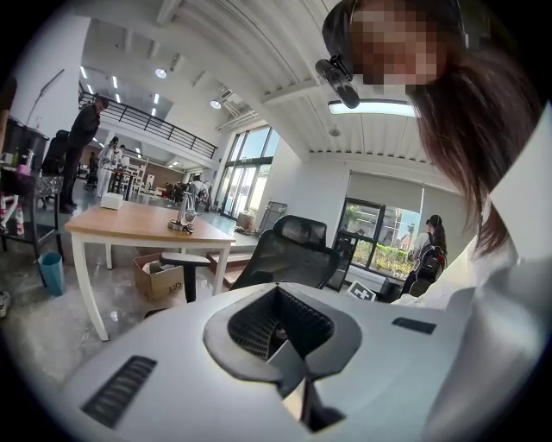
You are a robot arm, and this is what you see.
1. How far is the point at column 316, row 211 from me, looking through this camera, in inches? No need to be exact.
122 in.
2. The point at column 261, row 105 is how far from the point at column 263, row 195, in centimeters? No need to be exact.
259 cm.
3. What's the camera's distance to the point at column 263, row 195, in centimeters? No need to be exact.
404 cm.
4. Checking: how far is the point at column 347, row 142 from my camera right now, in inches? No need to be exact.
90 in.
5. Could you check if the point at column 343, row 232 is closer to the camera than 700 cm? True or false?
True.
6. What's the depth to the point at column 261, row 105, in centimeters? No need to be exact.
166 cm.
